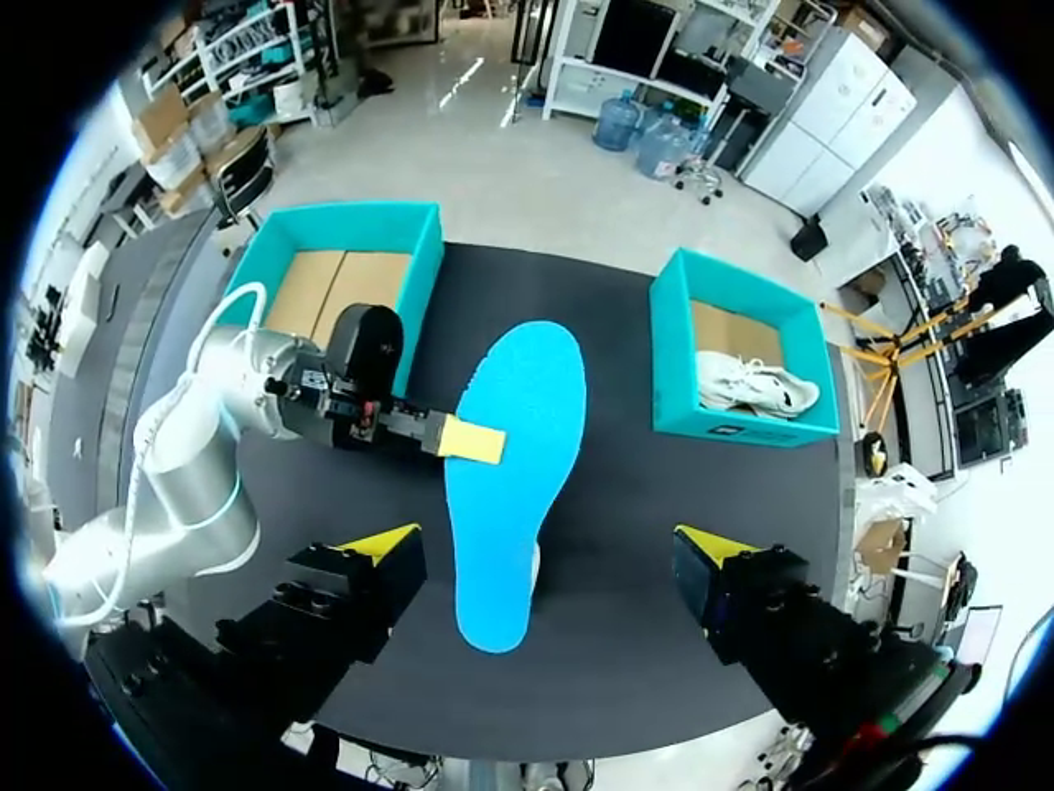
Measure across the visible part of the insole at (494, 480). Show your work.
Physical span ≈ 7.8 cm
Edges: (445, 466), (556, 498)
Apparent span = √((556 - 445)² + (498 - 466)²) = 116 px
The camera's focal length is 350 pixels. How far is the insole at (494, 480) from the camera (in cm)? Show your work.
Distance = focal length × physical span / apparent span = 350 × 7.8 / 116 = 23.5 cm
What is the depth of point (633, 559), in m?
0.514
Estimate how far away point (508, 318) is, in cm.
59.0
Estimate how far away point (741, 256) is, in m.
1.857
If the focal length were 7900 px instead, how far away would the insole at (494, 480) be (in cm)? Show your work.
Distance = focal length × physical span / apparent span = 7900 × 7.8 / 116 = 531.2 cm
